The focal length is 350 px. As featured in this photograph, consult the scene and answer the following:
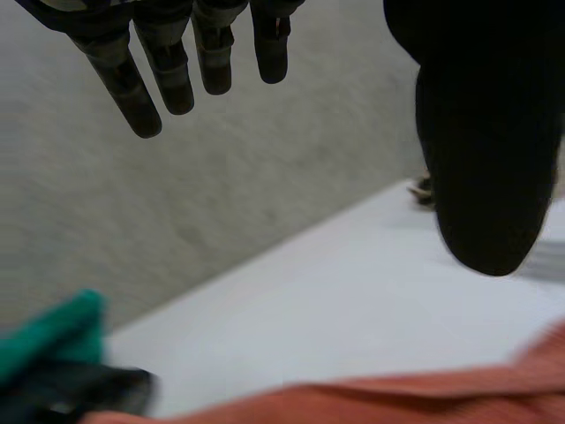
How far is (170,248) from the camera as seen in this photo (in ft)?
2.182

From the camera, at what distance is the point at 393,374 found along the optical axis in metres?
0.304

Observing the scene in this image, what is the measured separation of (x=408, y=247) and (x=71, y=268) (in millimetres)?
557

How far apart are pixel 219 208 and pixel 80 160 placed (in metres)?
0.261

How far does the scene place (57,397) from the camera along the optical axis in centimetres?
32.6

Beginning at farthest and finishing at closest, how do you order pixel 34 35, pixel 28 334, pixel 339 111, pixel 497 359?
pixel 339 111 > pixel 34 35 > pixel 28 334 > pixel 497 359

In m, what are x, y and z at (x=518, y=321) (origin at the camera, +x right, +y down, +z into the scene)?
(0.218, 0.098, 0.318)

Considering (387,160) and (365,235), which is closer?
(365,235)

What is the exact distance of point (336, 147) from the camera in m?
0.862

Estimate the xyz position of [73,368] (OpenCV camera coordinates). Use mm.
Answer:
(-228, 168, 374)

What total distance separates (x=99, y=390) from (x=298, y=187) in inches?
22.27

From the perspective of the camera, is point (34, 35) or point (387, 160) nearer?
point (34, 35)

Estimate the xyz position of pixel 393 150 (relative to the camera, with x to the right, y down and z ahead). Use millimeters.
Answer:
(306, -179, 964)

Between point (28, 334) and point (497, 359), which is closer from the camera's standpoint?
point (497, 359)

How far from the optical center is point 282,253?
722 millimetres

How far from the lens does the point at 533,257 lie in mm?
403

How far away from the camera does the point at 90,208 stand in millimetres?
593

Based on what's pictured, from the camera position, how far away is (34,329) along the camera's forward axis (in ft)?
1.233

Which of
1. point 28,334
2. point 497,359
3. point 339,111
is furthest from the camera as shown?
point 339,111

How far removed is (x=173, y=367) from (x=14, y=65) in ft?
1.696

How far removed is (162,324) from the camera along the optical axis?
584mm

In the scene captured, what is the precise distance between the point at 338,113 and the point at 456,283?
570mm

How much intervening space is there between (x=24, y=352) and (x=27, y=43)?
47.4 cm
